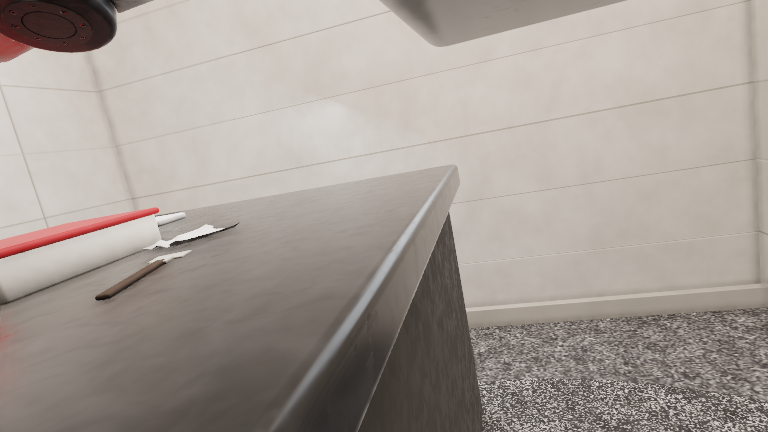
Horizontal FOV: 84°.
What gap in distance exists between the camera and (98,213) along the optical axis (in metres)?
2.226

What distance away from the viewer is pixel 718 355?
1502 mm

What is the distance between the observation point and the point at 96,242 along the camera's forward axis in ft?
2.134

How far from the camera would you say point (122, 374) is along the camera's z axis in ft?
0.851

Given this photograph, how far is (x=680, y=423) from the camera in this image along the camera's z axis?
4.059ft

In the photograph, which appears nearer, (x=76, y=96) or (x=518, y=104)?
(x=518, y=104)

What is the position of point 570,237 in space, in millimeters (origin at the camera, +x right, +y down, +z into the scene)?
(842, 97, 1932)

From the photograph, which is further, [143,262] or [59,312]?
[143,262]

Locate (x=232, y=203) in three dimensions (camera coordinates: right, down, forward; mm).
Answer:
(-486, -40, 1373)

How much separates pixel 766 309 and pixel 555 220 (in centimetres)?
87.3

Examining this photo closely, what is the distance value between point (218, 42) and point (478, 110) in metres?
1.315

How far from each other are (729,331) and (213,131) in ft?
8.026

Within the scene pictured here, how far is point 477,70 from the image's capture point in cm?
186.9

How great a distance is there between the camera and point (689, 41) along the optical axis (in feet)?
5.479

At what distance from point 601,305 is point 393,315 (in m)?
1.819

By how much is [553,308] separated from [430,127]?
996 mm

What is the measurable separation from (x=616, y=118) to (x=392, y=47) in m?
1.008

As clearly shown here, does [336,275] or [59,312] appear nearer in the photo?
[336,275]

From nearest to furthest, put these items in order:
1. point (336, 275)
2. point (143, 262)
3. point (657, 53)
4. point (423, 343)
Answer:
1. point (336, 275)
2. point (143, 262)
3. point (423, 343)
4. point (657, 53)

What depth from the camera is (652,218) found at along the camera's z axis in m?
1.837

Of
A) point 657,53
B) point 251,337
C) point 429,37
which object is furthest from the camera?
point 657,53

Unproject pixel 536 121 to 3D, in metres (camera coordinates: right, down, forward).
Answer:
(0.663, -0.411, 1.859)

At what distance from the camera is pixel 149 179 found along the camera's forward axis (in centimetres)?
238.1
